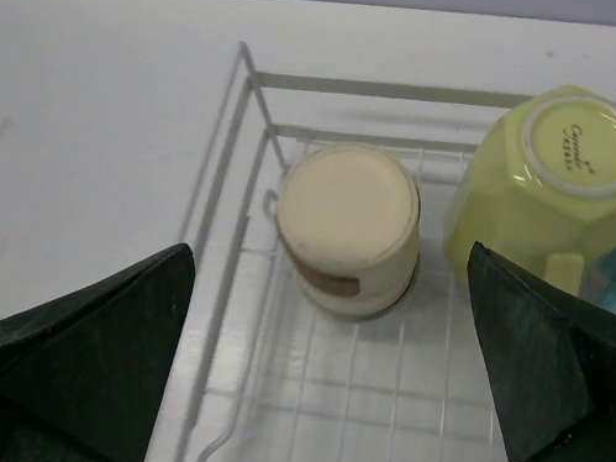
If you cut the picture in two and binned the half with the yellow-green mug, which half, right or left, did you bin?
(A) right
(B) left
(A) right

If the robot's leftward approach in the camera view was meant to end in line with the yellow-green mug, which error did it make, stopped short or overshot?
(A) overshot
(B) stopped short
(A) overshot

